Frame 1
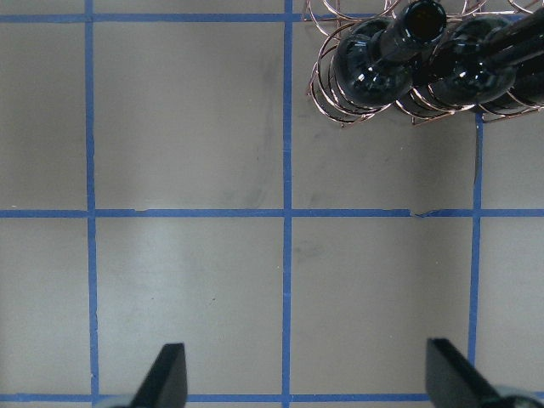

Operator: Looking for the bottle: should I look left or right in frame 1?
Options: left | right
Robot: right
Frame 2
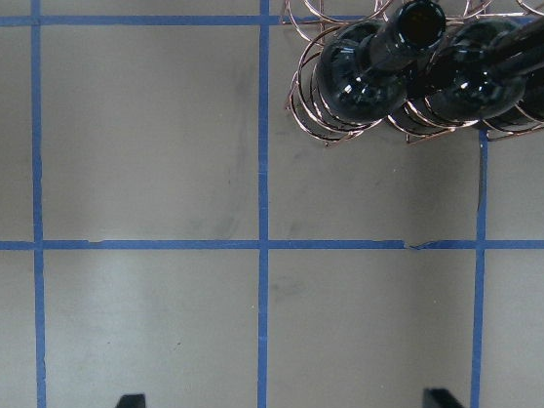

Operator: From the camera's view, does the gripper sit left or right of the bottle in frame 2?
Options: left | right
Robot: left
